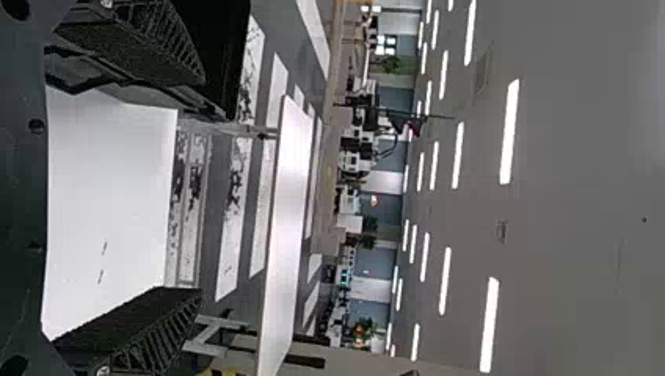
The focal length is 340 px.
Query: What depth would a depth sensor at the camera report for the spot at pixel 99,273?
Result: Approximately 1.4 feet
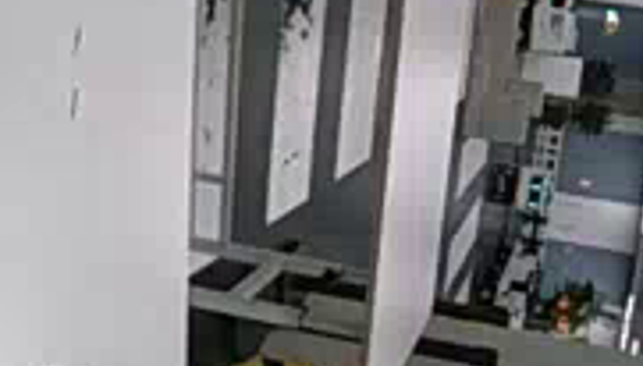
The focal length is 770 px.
Query: What depth would a depth sensor at the camera report for the spot at pixel 129,325?
Result: Approximately 1.9 feet
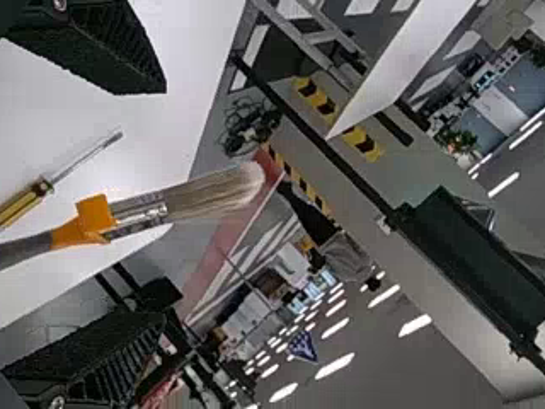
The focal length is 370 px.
Query: What depth would a depth sensor at the camera report for the spot at pixel 269,34?
Result: Approximately 6.5 feet
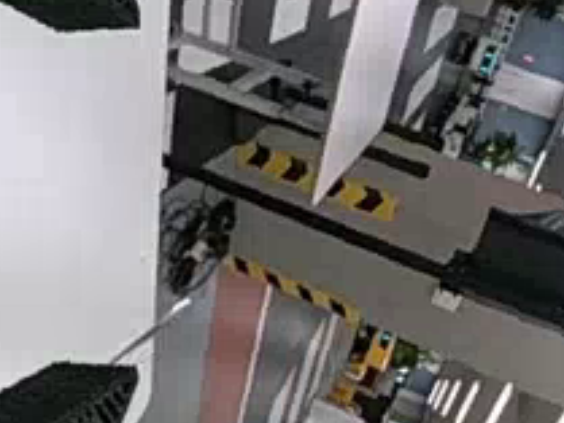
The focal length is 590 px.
Query: What depth would a depth sensor at the camera report for the spot at pixel 414,330?
Result: Approximately 9.3 feet
